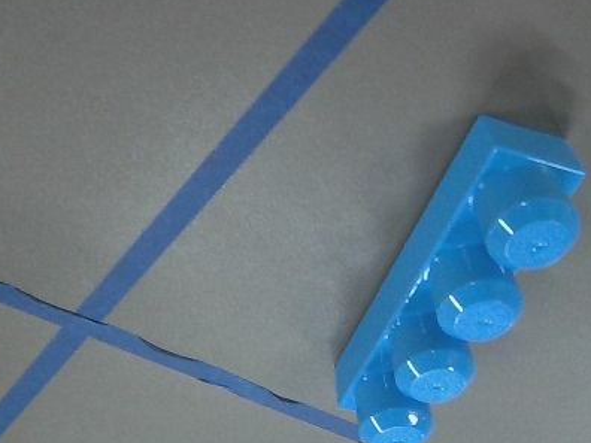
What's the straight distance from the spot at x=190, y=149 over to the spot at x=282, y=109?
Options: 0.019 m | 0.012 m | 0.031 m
0.031 m
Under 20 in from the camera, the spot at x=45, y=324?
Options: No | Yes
Yes
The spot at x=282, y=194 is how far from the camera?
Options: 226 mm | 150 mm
226 mm
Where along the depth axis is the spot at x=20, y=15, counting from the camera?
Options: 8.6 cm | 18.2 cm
18.2 cm
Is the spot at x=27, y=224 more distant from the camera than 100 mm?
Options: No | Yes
Yes
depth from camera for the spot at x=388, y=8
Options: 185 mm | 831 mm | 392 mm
185 mm
